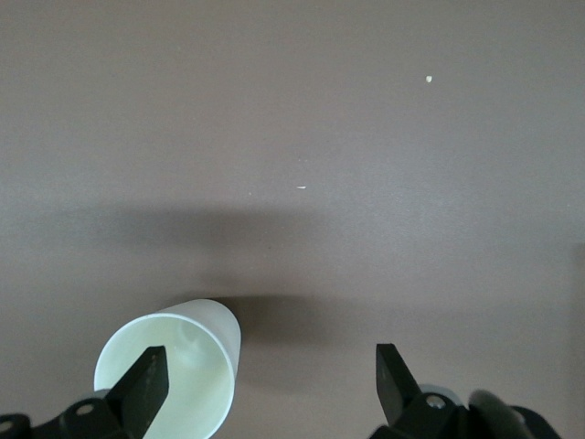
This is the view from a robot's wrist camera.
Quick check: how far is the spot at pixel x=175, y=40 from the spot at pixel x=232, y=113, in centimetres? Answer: 7.2
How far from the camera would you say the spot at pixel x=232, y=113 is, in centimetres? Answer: 26.8
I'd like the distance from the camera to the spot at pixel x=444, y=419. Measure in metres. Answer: 0.096
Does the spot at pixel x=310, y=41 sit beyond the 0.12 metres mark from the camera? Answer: Yes
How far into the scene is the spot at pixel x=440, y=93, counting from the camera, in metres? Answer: 0.265
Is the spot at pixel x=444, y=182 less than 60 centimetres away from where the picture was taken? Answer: Yes
